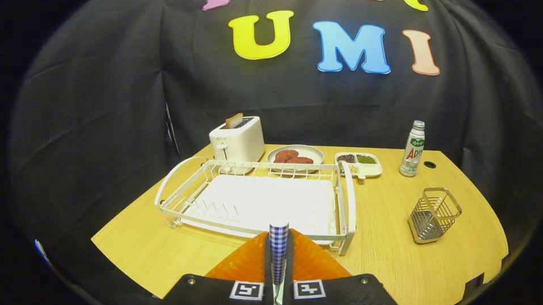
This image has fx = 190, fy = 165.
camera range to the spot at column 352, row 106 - 31 inches
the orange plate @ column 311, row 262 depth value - 3 inches
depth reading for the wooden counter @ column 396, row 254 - 9 inches
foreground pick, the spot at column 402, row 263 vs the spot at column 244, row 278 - The spot at column 244, row 278
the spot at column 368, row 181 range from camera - 19 inches
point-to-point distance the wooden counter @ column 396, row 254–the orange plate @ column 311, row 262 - 11 inches
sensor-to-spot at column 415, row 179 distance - 18 inches
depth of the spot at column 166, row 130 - 36 inches
